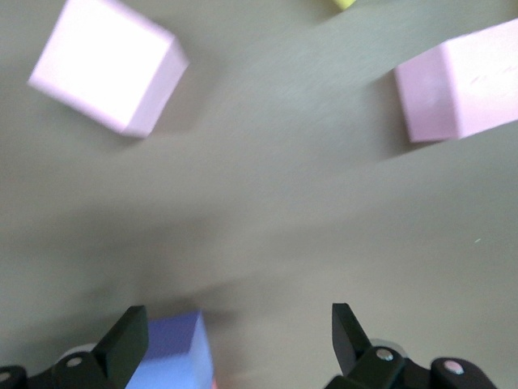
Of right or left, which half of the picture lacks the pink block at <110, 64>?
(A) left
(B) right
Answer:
B
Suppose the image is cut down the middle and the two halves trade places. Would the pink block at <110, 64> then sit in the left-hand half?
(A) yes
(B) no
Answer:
B
